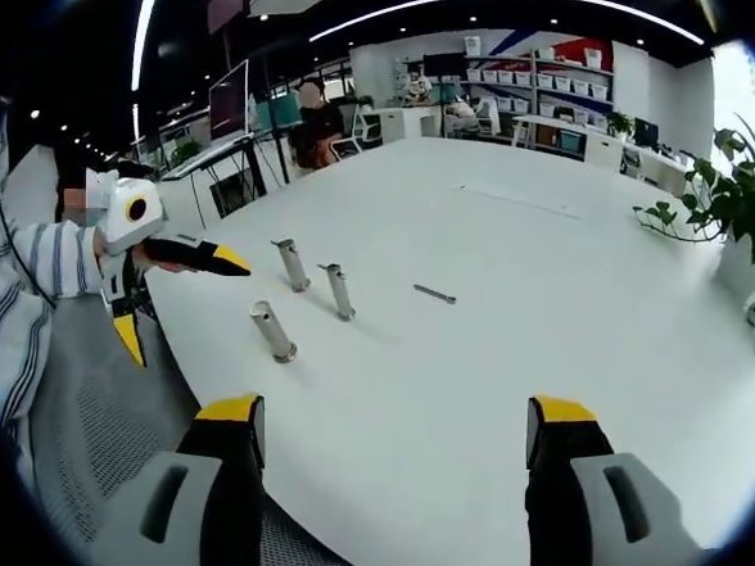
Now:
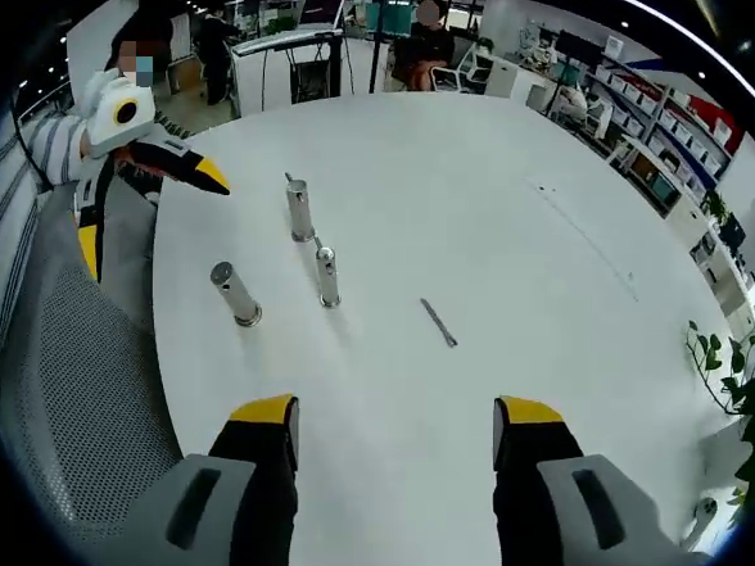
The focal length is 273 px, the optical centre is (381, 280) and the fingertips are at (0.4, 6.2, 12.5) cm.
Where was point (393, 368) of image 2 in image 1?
[420, 335]
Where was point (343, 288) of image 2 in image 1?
[353, 299]
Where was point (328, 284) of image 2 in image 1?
[341, 293]
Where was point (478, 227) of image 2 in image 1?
[430, 229]
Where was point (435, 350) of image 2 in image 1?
[443, 315]
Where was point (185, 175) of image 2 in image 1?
[204, 264]
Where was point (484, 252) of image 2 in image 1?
[443, 241]
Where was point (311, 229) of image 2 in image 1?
[306, 279]
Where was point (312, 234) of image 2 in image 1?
[308, 283]
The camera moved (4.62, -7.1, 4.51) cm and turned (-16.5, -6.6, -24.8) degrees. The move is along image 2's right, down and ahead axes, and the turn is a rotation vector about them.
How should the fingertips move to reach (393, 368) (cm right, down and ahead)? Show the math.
Match in image 1: (420, 335)
Lens distortion: small
Without the rotation = (420, 335) rotated by (16.5, 6.6, 24.8) degrees = (441, 276)
Shift in y = 276 - 368 = -92 px
Pixels from centre = 276 - 280 = -4 px
Depth = (focal length · move down - pixels from centre · move ahead) / shift = (273 · (-7.1) - (-4) · 4.51) / (-92) = (-1938.3 - (-18.04)) / (-92) = -1920.26 / (-92) = 20.9 cm
Right of the camera ≈ 0.9 cm
Down from the camera ≈ 7.0 cm
Offset = (right, down, depth) - fingertips = (0.9, 7.0, 20.9) - (0.4, 6.2, 12.5) = (0.5, 0.8, 8.4) cm
If I closed now, would that point be between the fingertips? no
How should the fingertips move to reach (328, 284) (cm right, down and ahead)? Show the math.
Match in image 1: (341, 293)
Lens distortion: small
Without the rotation = (341, 293) rotated by (16.5, 6.6, 24.8) degrees = (387, 204)
Shift in y = 204 - 284 = -80 px
Pixels from centre = 204 - 280 = -76 px
Depth = (focal length · move down - pixels from centre · move ahead) / shift = (273 · (-7.1) - (-76) · 4.51) / (-80) = (-1938.3 - (-342.76)) / (-80) = -1595.54 / (-80) = 19.9 cm
Right of the camera = (x - centre x) · depth / focal length = (328 - 381) · 19.9 / 273 = -3.9 cm
Down from the camera = (y - centre y) · depth / focal length = (284 - 280) · 19.9 / 273 = 0.3 cm
Offset = (right, down, depth) - fingertips = (-3.9, 0.3, 19.9) - (0.4, 6.2, 12.5) = (-4.3, -5.9, 7.4) cm
If I closed now, would that point be between the fingertips? no
